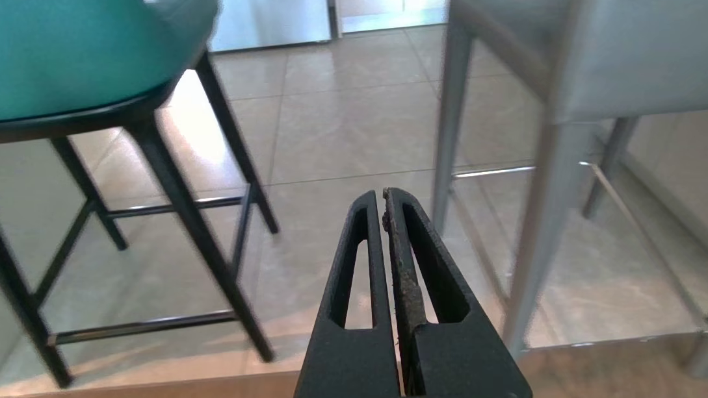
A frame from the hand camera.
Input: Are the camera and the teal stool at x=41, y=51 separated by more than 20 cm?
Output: yes
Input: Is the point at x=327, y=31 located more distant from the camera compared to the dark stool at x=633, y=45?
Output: yes
